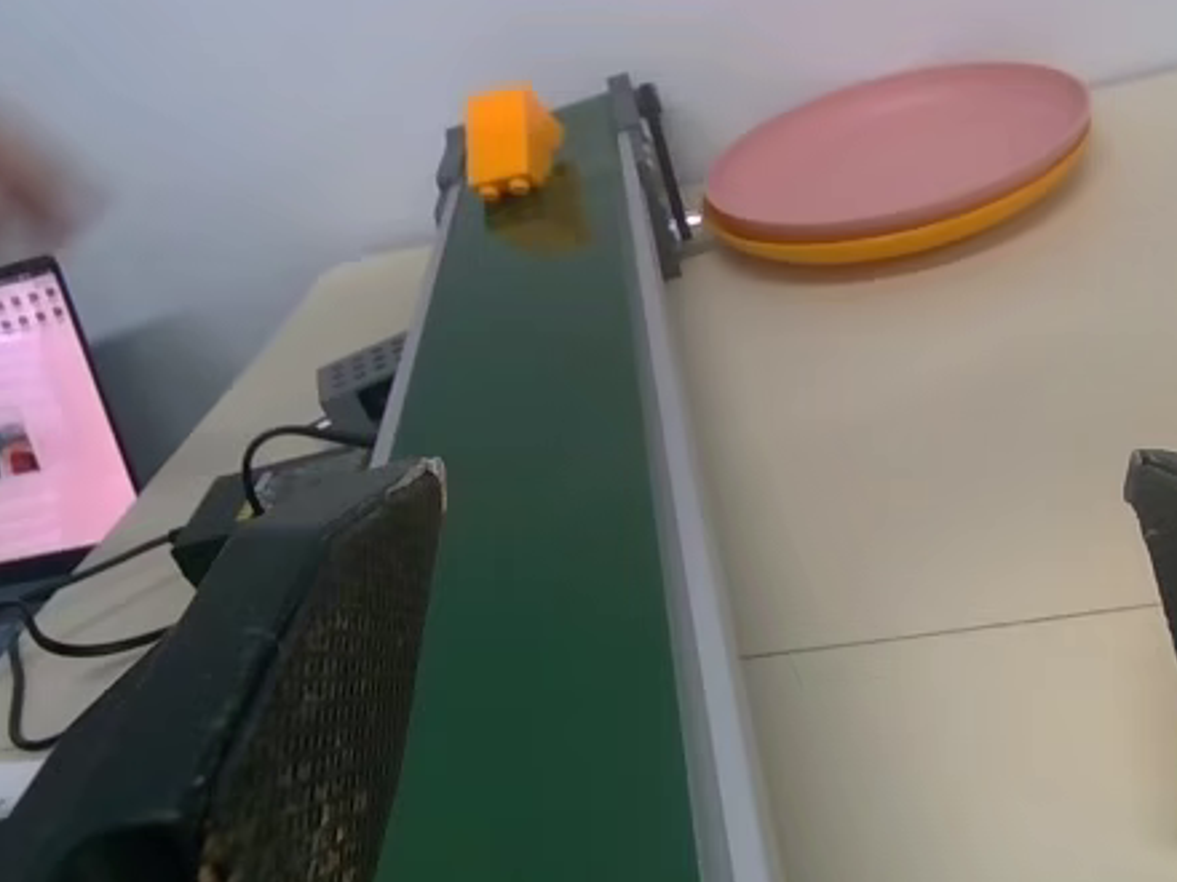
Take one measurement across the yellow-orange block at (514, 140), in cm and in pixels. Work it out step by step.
Actual size ≈ 5.9 cm
Edge pixels: (514, 86), (514, 193)
Size in pixels = 193 - 86 = 107 px
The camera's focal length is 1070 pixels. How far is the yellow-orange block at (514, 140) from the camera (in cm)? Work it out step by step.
Depth = focal length × actual size / size in pixels = 1070 × 5.9 / 107 = 59.0 cm
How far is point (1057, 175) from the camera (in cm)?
53.6
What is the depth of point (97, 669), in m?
0.44
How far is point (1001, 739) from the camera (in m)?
0.29
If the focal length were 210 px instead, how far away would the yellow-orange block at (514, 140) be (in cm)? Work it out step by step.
Depth = focal length × actual size / size in pixels = 210 × 5.9 / 107 = 11.6 cm
